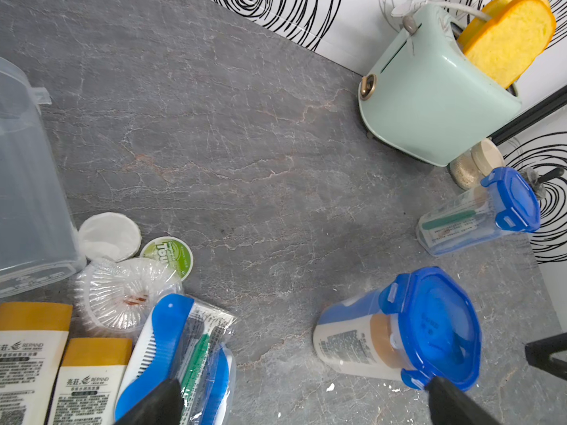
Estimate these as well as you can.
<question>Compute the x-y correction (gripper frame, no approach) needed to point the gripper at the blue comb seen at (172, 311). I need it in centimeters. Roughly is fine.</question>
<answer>Left by 11 cm, down by 7 cm</answer>
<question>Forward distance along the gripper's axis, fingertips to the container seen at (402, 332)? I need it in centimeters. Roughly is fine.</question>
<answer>About 8 cm</answer>
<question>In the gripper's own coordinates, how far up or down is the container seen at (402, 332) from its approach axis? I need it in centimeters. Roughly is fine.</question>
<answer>Down by 5 cm</answer>
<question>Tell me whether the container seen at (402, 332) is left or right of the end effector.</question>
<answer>Right</answer>
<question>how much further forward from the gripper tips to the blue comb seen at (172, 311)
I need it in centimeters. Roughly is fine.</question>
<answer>About 11 cm</answer>
